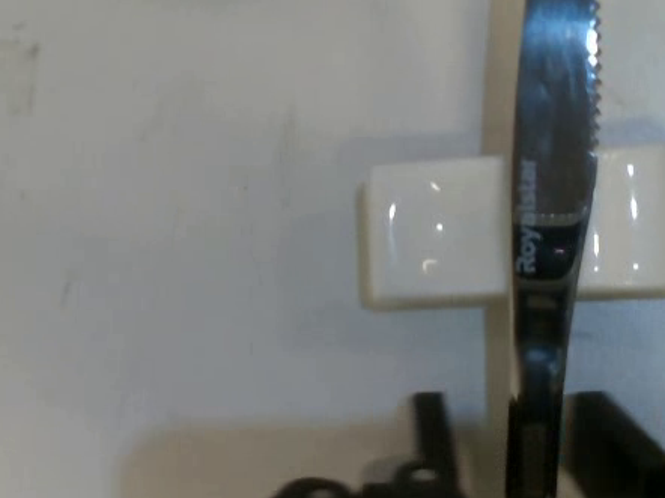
Estimate how far from the lens the knife located at (552, 181) is.
Options: 7.6 inches | 13.6 inches
Answer: 7.6 inches
Camera-to-spot at (340, 414) range?
Options: 8.4 inches | 15.8 inches
Answer: 8.4 inches
closer one? the spot at (531, 288) / the spot at (196, 124)
Options: the spot at (196, 124) | the spot at (531, 288)
Answer: the spot at (531, 288)
